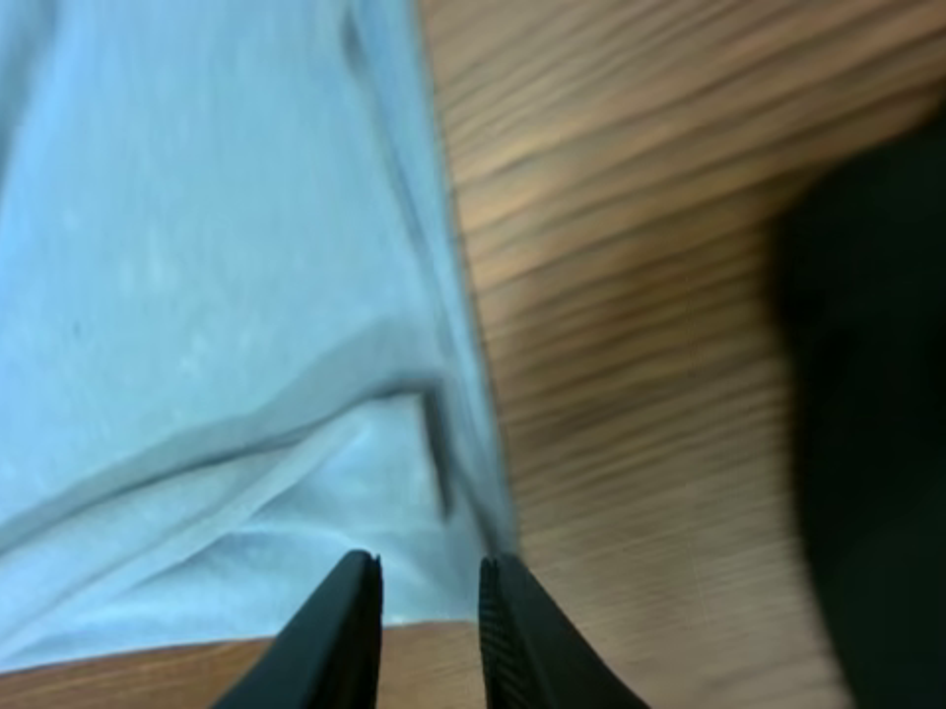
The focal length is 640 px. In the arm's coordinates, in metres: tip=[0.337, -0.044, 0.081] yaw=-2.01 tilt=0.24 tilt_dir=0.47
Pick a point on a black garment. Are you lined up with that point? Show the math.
Black garment: at (921, 239)
Going straight down, the gripper lands at: (490, 387)
Gap right in the picture ≈ 0.091 m
Gap up in the picture ≈ 0.047 m
Picture right, in the arm's axes = (cos(yaw), sin(yaw)) = (cos(-2.01), sin(-2.01)) = (-0.425, -0.905)
Picture up, in the arm's axes = (-sin(yaw), cos(yaw)) = (0.905, -0.425)
Move = gap right × picture right + gap up × picture up = 0.091 × (-0.425, -0.905) + 0.047 × (0.905, -0.425) = (0.004, -0.102) m
Goal = tip + move = (0.337, -0.044) + (0.004, -0.102) = (0.341, -0.146) m
Length of the move = √(0.004² + (-0.102)²) = 0.102 m
Lined up (within 0.02 m)? 0.102 ≥ 0.02, so no
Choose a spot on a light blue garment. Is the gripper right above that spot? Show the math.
Light blue garment: at (146, 404)
Going straight down, the gripper lands at: (490, 387)
Gap right in the picture ≈ -0.111 m
Gap up in the picture ≈ -0.015 m
Picture right, in the arm's axes = (cos(yaw), sin(yaw)) = (cos(-2.01), sin(-2.01)) = (-0.425, -0.905)
Picture up, in the arm's axes = (-sin(yaw), cos(yaw)) = (0.905, -0.425)
Move = gap right × picture right + gap up × picture up = -0.111 × (-0.425, -0.905) + (-0.015) × (0.905, -0.425) = (0.034, 0.107) m
Goal = tip + move = (0.337, -0.044) + (0.034, 0.107) = (0.371, 0.063) m
Length of the move = √(0.034² + 0.107²) = 0.112 m
Lined up (within 0.02 m)? 0.112 ≥ 0.02, so no
